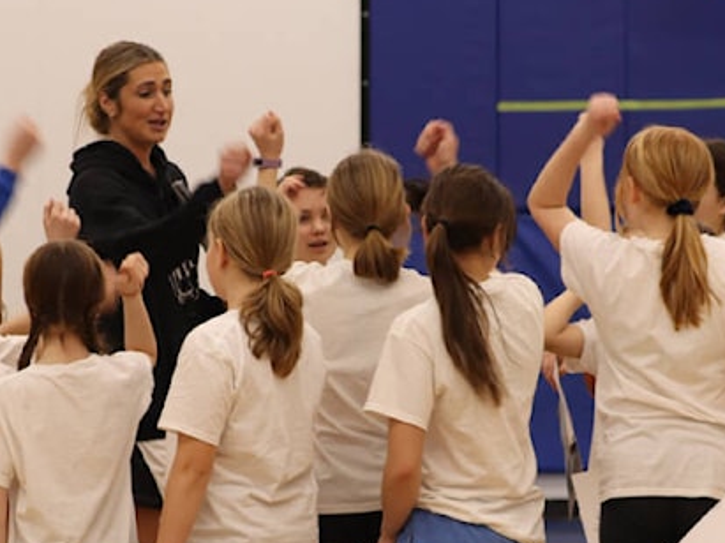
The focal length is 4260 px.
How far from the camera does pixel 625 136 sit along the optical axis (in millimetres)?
25994

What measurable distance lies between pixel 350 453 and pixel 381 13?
659 inches

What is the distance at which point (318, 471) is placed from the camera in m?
9.85

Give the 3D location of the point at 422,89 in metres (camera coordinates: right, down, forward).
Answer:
(0.37, -1.13, 26.39)

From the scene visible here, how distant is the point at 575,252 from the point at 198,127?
17714 mm

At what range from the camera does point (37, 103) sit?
2735 centimetres

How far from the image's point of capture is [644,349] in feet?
30.5

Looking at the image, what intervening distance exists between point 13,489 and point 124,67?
1570 mm

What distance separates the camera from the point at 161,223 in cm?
999

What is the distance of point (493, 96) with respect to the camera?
2623 centimetres

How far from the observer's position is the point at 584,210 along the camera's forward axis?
34.3 ft

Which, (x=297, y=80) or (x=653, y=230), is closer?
(x=653, y=230)

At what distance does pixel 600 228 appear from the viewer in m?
10.2

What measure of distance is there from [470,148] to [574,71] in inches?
32.4

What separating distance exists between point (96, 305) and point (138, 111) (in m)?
1.27

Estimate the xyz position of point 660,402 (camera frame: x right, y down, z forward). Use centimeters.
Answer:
(65, 29, 927)

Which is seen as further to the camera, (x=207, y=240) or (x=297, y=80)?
(x=297, y=80)

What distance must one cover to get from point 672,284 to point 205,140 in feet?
59.0

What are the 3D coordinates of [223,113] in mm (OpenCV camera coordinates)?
(-883, -1000, 27047)

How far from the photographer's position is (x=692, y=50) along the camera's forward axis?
25802 millimetres

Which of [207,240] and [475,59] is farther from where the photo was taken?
[475,59]
